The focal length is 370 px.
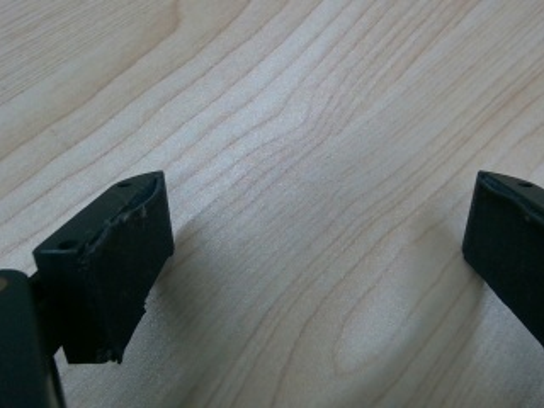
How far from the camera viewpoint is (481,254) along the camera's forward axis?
0.084m

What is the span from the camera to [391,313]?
3.65 inches

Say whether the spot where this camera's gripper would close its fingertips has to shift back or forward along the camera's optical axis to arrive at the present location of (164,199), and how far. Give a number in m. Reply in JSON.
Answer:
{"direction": "back", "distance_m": 0.020}

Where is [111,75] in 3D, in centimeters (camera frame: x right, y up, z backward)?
(-5.5, 4.4, -12.9)

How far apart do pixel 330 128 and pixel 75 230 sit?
7.8cm

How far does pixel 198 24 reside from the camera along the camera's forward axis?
0.137 metres

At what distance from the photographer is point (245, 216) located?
4.15 inches

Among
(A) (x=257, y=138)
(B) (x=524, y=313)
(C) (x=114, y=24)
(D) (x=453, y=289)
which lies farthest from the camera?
(C) (x=114, y=24)

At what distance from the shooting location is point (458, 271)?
0.096 metres

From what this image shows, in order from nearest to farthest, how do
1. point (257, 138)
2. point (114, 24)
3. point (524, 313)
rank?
point (524, 313) < point (257, 138) < point (114, 24)

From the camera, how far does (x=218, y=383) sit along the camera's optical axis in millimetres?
89

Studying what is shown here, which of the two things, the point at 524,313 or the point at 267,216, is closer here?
the point at 524,313

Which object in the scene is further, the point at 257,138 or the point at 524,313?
the point at 257,138

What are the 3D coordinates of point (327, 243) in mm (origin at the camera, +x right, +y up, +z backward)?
(15, -11, -101)

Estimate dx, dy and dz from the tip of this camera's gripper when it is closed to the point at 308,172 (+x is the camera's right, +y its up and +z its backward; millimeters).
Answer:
(0, 5, -3)

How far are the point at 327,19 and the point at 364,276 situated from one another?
96mm

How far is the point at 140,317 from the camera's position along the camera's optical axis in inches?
3.02

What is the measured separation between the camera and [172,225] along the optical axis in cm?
10.5

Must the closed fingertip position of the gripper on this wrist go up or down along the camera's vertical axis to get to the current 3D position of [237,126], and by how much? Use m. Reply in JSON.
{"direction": "up", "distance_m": 0.020}

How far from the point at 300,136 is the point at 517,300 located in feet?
0.238

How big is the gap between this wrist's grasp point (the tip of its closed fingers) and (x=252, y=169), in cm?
1.8

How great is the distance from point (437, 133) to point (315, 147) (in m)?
0.039

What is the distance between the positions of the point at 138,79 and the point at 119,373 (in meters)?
0.092

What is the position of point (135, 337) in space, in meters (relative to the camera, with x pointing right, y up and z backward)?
(-0.034, -0.033, -0.094)

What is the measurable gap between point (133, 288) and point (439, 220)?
0.265 feet

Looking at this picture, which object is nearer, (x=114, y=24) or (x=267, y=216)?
(x=267, y=216)

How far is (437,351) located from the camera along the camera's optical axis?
0.088m
